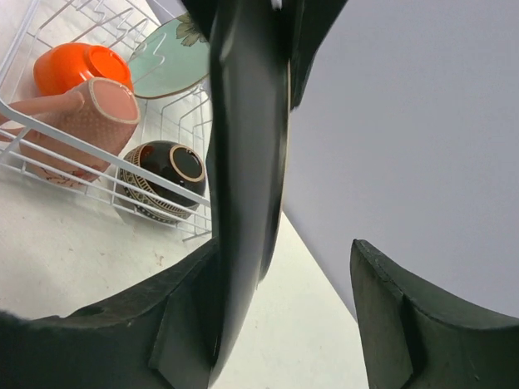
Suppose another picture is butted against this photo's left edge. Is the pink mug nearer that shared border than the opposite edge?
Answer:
Yes
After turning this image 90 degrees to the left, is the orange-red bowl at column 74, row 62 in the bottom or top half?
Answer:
Bottom
